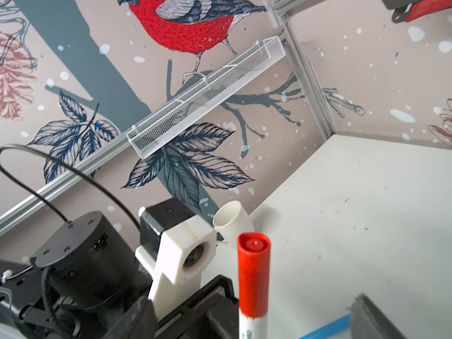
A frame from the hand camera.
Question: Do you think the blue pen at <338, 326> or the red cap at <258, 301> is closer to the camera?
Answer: The red cap, I think.

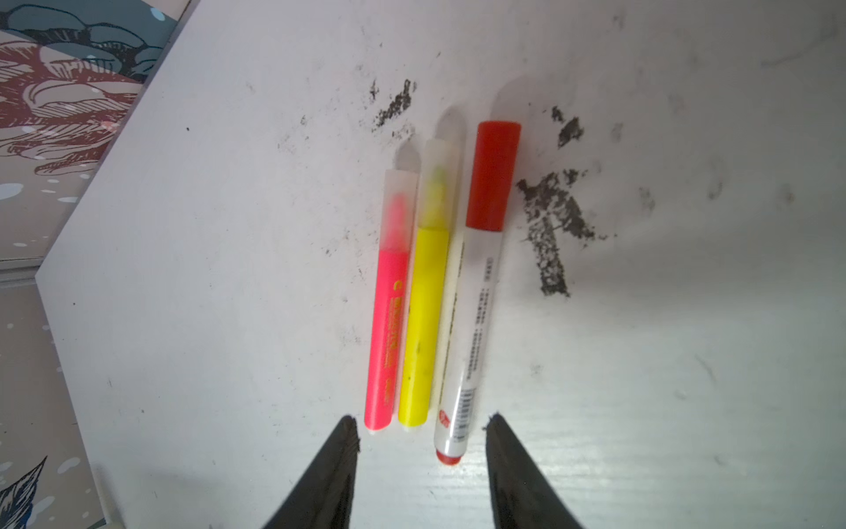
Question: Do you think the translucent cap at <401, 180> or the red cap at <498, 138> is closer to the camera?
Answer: The red cap, I think.

